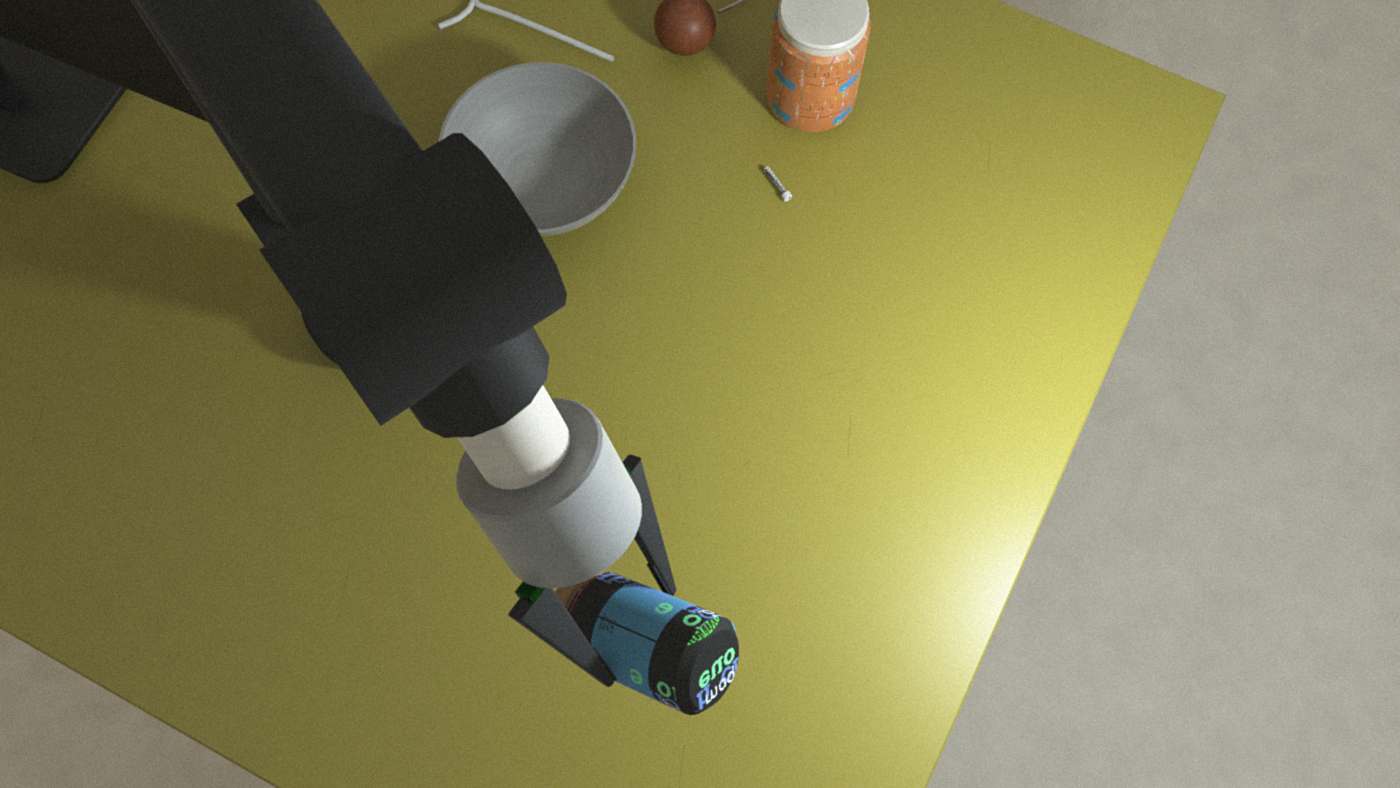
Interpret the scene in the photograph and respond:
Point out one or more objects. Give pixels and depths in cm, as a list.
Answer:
- jar [655,640]: 73.5 cm
- ball [684,26]: 123.5 cm

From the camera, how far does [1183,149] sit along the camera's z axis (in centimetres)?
125.3

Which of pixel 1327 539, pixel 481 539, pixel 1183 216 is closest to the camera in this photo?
pixel 481 539

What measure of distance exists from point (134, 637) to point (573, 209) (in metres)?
0.545

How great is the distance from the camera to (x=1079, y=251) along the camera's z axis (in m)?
1.211

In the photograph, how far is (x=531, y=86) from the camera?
122.3cm

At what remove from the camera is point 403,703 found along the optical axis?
41.45 inches

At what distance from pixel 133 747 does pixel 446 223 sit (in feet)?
5.168

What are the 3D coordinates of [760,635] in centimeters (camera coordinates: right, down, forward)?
(5.2, 20.6, 107.6)

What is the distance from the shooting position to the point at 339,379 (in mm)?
1157

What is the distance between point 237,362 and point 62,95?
0.350m

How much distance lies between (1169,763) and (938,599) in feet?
3.068

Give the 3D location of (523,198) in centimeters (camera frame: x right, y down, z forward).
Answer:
(-17.1, -18.9, 122.2)

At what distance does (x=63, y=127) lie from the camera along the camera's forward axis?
1239mm

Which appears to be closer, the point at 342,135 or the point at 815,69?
the point at 342,135

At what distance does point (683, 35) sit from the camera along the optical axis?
124.0 cm

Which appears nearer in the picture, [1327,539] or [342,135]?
[342,135]

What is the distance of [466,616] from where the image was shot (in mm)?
1080
